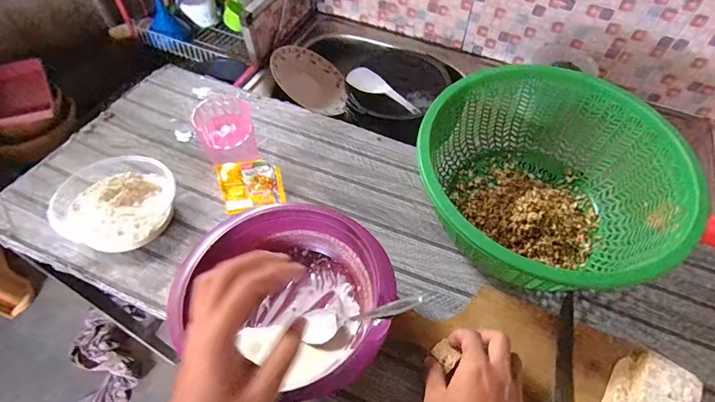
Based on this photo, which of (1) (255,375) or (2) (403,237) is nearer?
(1) (255,375)

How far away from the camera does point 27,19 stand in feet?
5.03

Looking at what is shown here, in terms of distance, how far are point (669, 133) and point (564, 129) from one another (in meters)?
0.14

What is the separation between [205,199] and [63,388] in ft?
3.15

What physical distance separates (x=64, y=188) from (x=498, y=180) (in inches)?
24.09

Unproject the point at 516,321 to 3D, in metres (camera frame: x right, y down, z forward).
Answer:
(0.190, 0.144, 0.460)

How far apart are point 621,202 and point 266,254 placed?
1.644 feet

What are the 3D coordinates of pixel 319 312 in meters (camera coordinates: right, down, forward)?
(-0.043, 0.130, 0.456)

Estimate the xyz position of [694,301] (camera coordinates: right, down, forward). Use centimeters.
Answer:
(44.7, 13.3, 50.4)

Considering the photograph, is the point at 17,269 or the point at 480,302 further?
the point at 17,269

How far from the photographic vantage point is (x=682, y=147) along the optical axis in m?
0.46

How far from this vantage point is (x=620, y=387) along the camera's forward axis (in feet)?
1.31

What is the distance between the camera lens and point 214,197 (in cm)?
59.3

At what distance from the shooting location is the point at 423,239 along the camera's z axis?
560mm

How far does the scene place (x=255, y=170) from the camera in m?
0.55

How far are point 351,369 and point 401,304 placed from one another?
79 mm

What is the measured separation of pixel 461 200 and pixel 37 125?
1560 millimetres

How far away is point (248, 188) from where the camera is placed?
56.8cm

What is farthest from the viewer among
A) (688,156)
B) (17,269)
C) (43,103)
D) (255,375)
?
(43,103)

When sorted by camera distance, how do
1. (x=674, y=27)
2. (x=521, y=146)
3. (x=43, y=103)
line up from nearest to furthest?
(x=521, y=146), (x=674, y=27), (x=43, y=103)

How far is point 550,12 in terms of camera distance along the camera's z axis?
79.1 centimetres

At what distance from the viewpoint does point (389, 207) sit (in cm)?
58.9

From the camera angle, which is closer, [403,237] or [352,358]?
[352,358]
